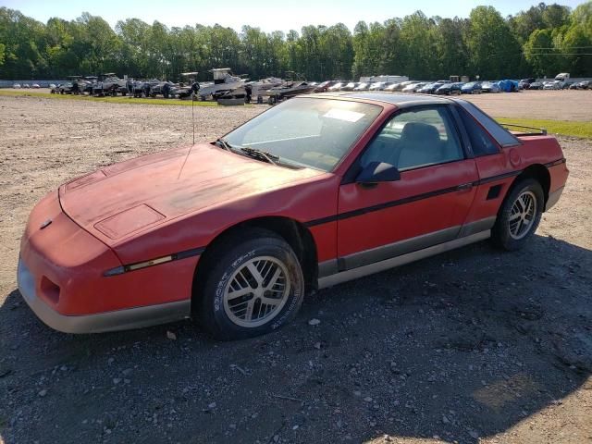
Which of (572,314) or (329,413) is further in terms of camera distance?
(572,314)

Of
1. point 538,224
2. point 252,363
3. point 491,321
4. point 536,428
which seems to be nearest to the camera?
point 536,428

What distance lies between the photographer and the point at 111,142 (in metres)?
11.3

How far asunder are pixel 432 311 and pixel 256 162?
1709 mm

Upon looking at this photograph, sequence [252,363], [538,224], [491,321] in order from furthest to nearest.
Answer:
[538,224], [491,321], [252,363]

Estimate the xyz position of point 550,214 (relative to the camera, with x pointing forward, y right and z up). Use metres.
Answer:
(5.88, 3.18, 0.10)

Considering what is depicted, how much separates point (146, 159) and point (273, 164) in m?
1.23

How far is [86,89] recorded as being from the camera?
155ft

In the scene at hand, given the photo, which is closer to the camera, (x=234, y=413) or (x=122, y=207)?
(x=234, y=413)

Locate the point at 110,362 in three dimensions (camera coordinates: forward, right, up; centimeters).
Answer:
(279, -110, -83)

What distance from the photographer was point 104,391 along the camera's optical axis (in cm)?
254

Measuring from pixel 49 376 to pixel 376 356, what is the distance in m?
1.90

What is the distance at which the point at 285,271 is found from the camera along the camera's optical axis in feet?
10.2

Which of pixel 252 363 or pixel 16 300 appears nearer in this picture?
pixel 252 363

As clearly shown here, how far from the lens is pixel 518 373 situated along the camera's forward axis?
9.23ft

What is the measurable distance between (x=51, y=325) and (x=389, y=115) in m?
2.67

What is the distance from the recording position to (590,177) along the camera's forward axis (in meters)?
7.61

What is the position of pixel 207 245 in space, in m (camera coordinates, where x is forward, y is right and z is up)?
(2.74, -0.51, -0.14)

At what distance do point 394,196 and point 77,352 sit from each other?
235 cm

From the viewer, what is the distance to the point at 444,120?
13.3 ft

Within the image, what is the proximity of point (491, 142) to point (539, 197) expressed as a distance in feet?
3.30

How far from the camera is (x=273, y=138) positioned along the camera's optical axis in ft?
12.8

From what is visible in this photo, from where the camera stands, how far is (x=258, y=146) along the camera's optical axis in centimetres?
383
